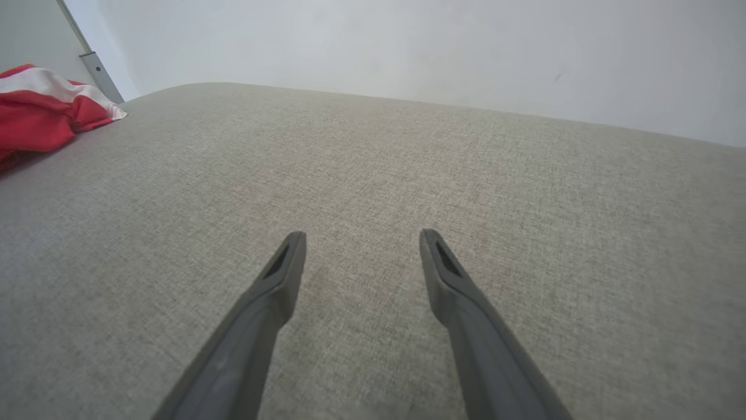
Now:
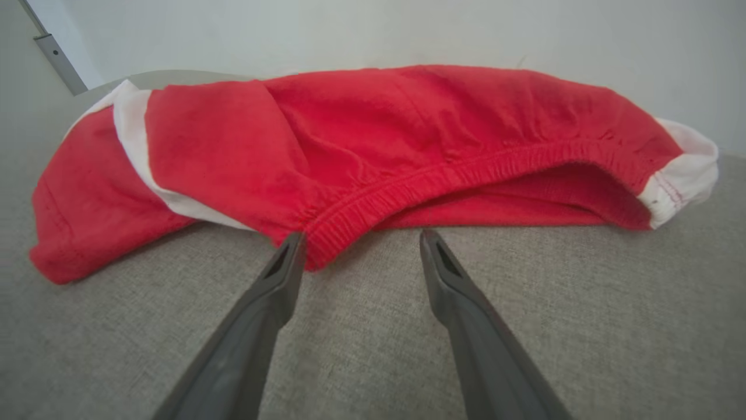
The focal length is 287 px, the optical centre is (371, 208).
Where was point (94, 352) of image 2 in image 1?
[129, 366]
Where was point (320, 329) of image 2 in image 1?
[389, 350]
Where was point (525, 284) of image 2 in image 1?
[628, 302]
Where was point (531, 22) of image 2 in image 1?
[576, 27]
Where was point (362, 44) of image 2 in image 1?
[395, 54]
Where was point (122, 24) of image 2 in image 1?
[160, 42]
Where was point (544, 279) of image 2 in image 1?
[649, 296]
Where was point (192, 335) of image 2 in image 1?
hidden
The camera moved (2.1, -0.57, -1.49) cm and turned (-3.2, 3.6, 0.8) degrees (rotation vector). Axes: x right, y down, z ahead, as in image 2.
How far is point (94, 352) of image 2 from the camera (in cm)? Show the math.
Match in image 1: (129, 366)
Lens distortion: too large to triangulate
Depth by eye ≈ 12.0 cm
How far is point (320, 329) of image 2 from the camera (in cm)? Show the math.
Match in image 1: (389, 350)
Lens distortion: small
Corrected for the turn = (389, 350) rotated by (3.2, -3.6, -0.8) degrees = (373, 330)
Shift in x = 373 − 320 = 53 px
Pixels from centre = 373 − 371 = 2 px
Depth = (focal length × move right − pixels from centre × move ahead) ÷ shift = (287 × 2.1 − 2 × (-1.49)) ÷ 53 = (602.7 − (-2.98)) ÷ 53 = 605.68 ÷ 53 = 11.4 cm
